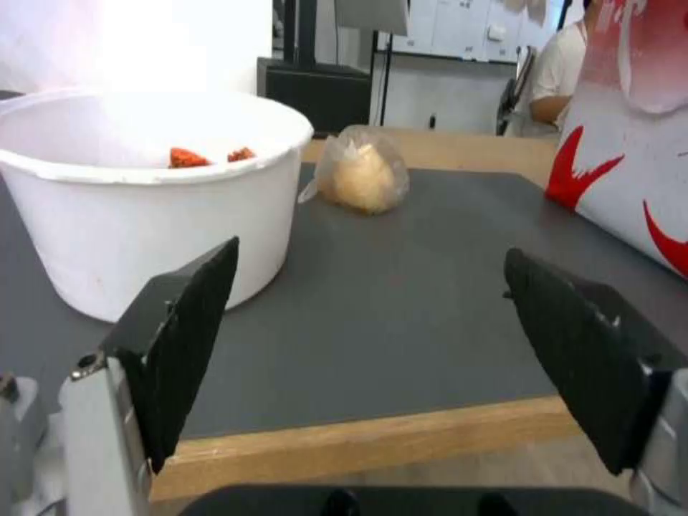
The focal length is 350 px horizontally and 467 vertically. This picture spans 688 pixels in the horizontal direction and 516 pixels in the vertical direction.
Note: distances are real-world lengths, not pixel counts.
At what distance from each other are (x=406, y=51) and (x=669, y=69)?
2.950m

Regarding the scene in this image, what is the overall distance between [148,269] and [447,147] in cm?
64.3

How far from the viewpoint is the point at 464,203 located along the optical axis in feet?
1.568

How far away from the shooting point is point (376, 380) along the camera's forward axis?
0.226m

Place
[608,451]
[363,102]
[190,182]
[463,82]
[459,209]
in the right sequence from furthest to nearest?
1. [463,82]
2. [363,102]
3. [459,209]
4. [190,182]
5. [608,451]

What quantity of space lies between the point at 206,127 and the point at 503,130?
2.533 metres

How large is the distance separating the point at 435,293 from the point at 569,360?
213mm

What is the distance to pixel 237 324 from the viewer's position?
251 mm

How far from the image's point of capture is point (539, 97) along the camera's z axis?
81.22 inches

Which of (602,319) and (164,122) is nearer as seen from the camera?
(602,319)

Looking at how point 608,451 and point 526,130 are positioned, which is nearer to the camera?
point 608,451

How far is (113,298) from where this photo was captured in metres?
0.218

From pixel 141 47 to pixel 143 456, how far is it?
794 millimetres

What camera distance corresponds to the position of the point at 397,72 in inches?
128.70

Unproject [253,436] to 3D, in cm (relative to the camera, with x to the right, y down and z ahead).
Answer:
(-4.9, 7.2, 18.9)

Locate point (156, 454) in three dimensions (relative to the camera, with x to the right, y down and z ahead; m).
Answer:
(-0.044, 0.034, 0.081)

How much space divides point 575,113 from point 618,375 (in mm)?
486

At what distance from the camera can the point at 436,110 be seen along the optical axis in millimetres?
3496

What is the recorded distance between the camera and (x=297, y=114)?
1.070 feet

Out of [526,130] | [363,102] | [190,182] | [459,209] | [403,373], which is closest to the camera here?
[190,182]

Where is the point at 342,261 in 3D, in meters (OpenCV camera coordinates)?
(-0.001, 0.001, 0.333)

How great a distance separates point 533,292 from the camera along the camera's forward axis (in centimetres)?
11.1

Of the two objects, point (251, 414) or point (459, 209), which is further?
point (459, 209)
